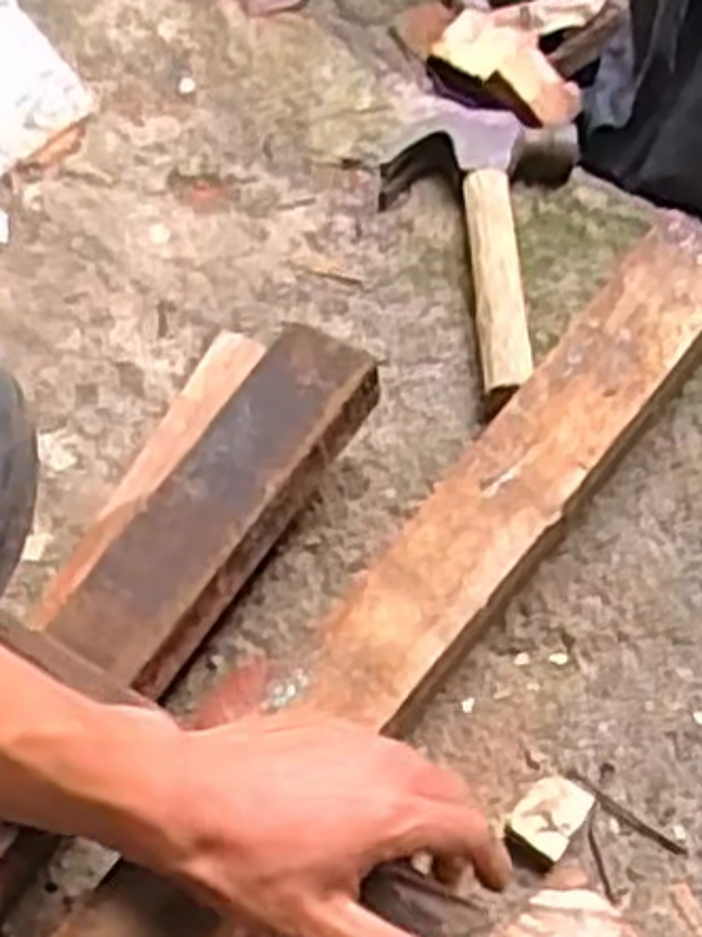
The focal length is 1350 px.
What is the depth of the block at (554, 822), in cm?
66.9
